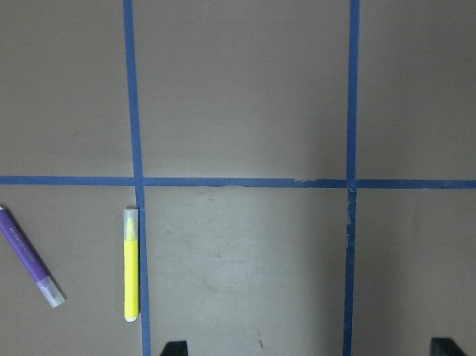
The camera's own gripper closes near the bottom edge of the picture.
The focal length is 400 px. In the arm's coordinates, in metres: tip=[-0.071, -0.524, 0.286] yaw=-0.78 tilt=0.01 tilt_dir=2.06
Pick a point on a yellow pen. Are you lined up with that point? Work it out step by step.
Yellow pen: pixel (130, 213)
Going straight down, the gripper lands at: (292, 228)
Gap right in the image ~ -0.183 m
Gap up in the image ~ 0.020 m
Image right, in the arm's axes = (cos(yaw), sin(yaw)) = (cos(-0.78), sin(-0.78)) = (0.711, -0.703)
Image up, in the arm's axes = (-sin(yaw), cos(yaw)) = (0.703, 0.711)
Move = gap right * image right + gap up * image up = -0.183 * (0.711, -0.703) + 0.020 * (0.703, 0.711) = (-0.116, 0.143) m
Goal = tip + move = (-0.071, -0.524) + (-0.116, 0.143) = (-0.187, -0.381) m
Distance to move = sqrt((-0.116)**2 + 0.143**2) = 0.184 m
Lined up (within 0.02 m)? 0.184 >= 0.02, so no
